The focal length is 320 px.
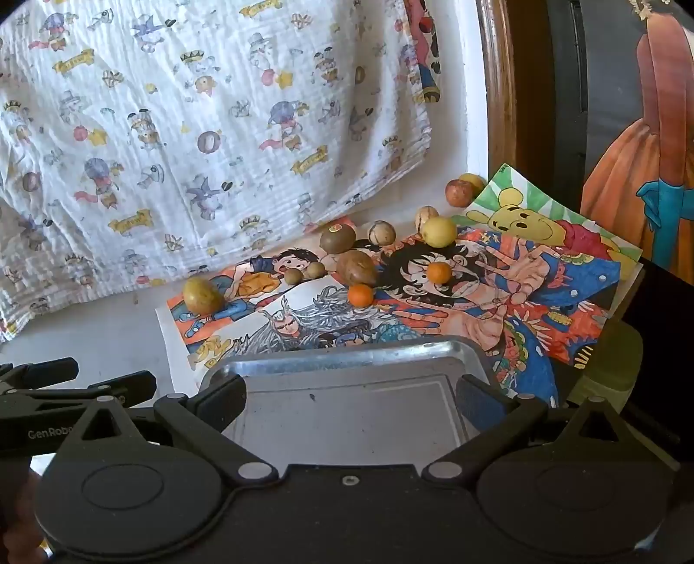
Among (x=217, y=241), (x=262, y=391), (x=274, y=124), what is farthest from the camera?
(x=217, y=241)

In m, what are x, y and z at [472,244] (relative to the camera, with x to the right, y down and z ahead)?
(0.211, -0.095, 0.530)

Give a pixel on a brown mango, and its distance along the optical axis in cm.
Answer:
(356, 268), 44.7 cm

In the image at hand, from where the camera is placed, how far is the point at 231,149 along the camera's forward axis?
43.4cm

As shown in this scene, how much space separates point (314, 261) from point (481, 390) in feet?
1.581

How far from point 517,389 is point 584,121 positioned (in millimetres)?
740

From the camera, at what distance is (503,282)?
44.4 centimetres

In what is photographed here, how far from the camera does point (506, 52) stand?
47.7cm

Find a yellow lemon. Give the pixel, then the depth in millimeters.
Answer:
[439,231], 524 millimeters

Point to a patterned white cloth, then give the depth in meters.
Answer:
(195, 129), 0.393 meters

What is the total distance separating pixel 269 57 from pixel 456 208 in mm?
499

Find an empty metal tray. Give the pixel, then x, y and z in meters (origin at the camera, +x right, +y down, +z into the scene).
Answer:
(347,416), at (-0.003, 0.112, 0.298)

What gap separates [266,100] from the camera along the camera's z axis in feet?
1.384

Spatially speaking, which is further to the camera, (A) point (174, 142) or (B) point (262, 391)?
(A) point (174, 142)

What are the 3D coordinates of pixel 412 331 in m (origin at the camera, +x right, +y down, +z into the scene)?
(0.076, 0.039, 0.389)

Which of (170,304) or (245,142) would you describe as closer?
(245,142)

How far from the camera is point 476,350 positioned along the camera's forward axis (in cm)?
32.2

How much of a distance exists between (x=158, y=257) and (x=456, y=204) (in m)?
0.608

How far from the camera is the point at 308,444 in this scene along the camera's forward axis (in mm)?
277

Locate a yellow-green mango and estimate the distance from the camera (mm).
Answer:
(202,295), 445 mm

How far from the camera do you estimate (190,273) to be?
50.6 cm

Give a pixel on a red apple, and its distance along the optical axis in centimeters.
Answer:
(458, 191), 65.6 centimeters

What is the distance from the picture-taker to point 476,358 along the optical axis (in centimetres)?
31.8
